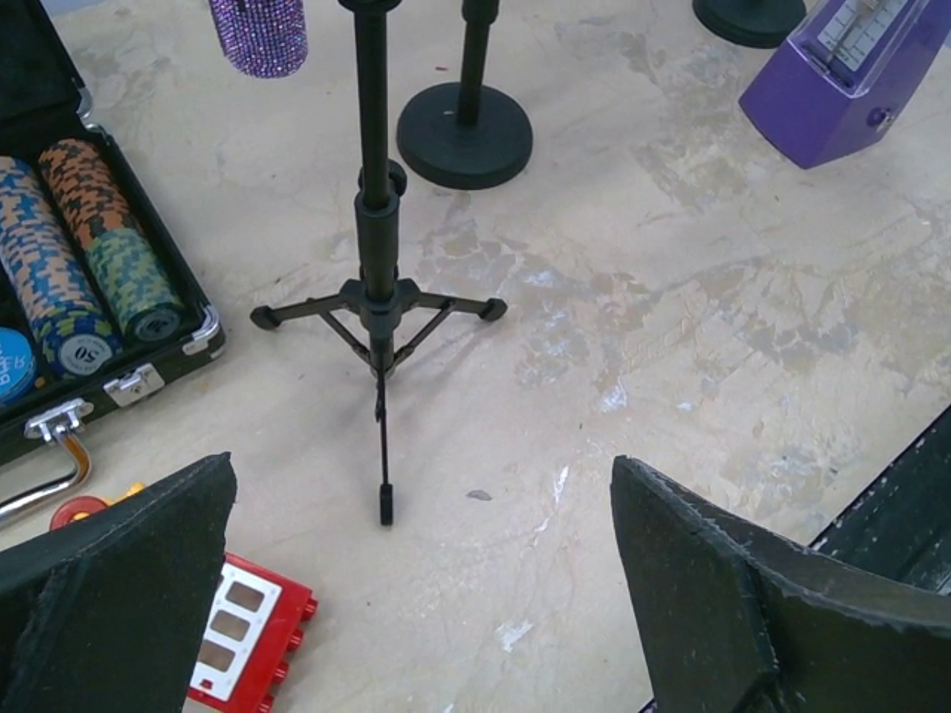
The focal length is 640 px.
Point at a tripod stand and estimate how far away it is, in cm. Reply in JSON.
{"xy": [379, 296], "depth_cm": 32.0}
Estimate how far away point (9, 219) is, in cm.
39.4
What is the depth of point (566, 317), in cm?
44.6
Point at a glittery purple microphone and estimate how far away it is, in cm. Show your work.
Location: (248, 33)
Endpoints: (220, 39), (306, 39)
Size in the image = 306 − 220 = 86 px
Physical size ≈ 3.6 cm
Depth = focal length × physical size ÷ size in the image = 640 × 3.6 ÷ 86 = 26.8 cm
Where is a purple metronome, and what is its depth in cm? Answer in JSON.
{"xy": [829, 92], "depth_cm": 49.2}
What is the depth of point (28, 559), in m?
0.085
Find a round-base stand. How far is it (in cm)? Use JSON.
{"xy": [467, 156], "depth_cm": 49.3}
